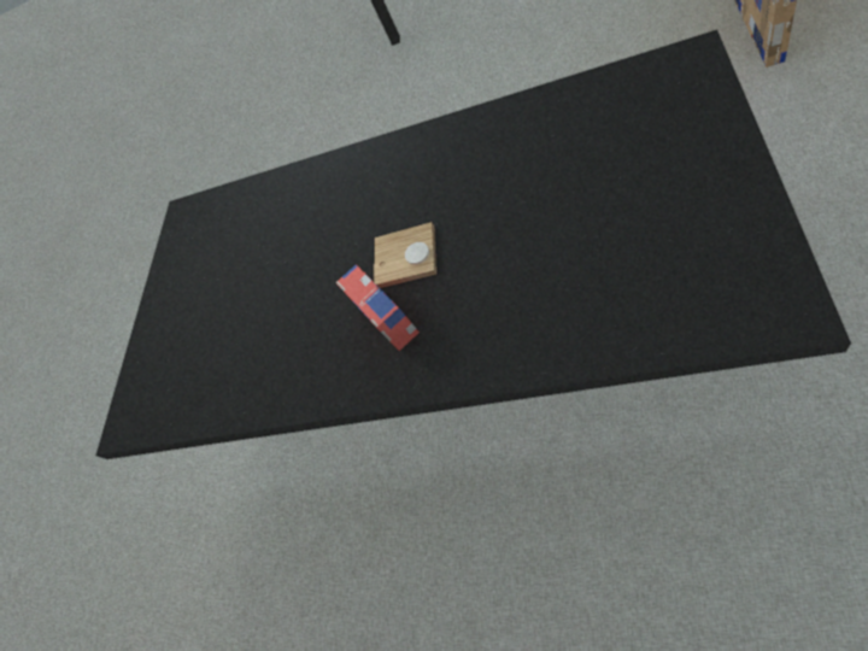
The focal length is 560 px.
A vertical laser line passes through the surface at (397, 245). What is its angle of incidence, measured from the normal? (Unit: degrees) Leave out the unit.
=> 0
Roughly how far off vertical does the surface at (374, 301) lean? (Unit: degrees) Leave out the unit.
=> 90
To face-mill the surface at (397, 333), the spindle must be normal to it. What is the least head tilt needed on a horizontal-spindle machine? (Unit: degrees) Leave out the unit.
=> 0
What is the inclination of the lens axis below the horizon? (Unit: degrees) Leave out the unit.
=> 55
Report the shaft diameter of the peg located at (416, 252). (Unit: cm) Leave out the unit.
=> 4
